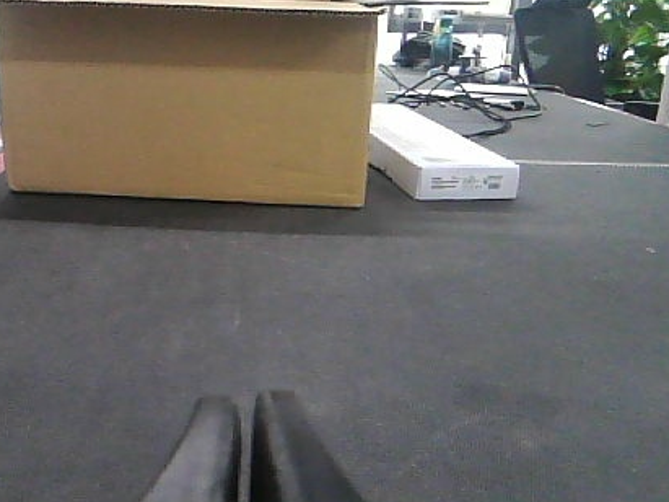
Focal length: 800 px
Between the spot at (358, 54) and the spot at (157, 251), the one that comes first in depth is the spot at (157, 251).
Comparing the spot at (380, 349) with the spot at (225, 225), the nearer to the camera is the spot at (380, 349).
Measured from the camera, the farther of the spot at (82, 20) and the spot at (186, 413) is the spot at (82, 20).
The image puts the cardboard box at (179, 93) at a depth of 93 centimetres.
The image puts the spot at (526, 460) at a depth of 43 centimetres.
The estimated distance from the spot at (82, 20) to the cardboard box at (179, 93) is 14 centimetres.
